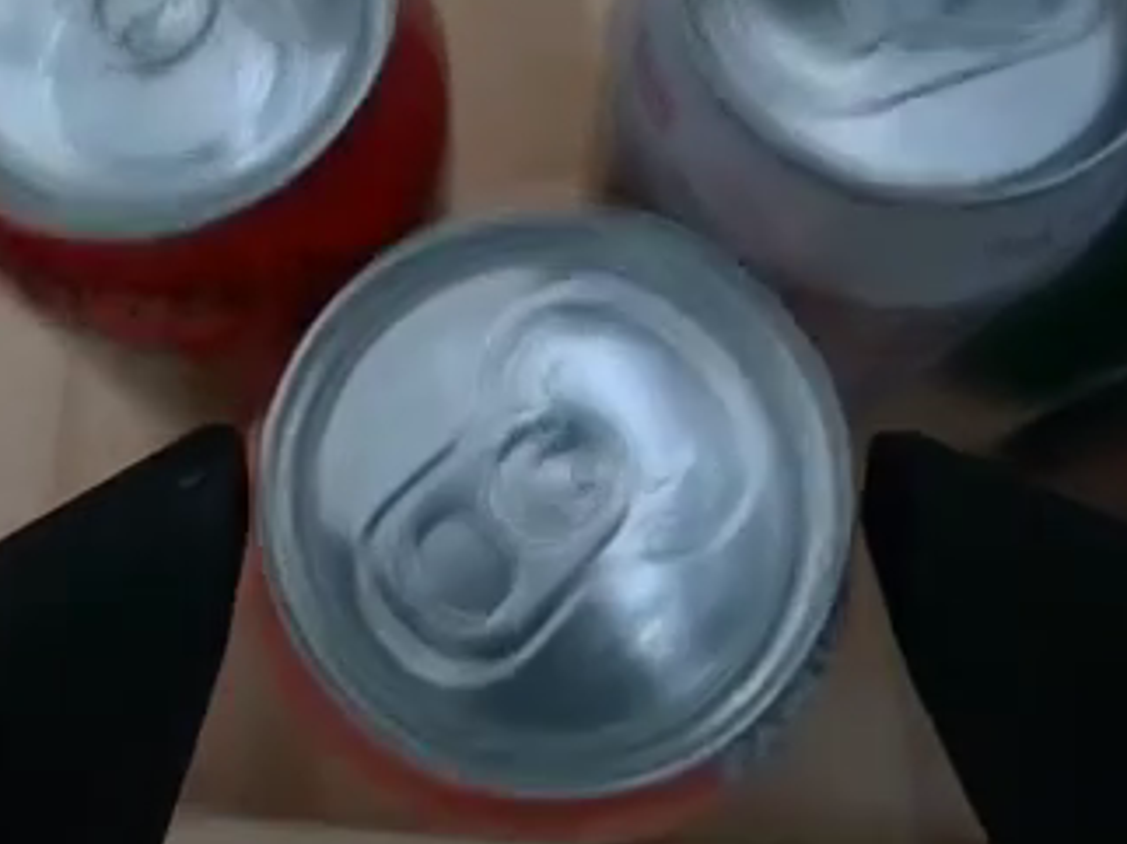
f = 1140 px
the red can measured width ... 56 mm
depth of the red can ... 105 mm
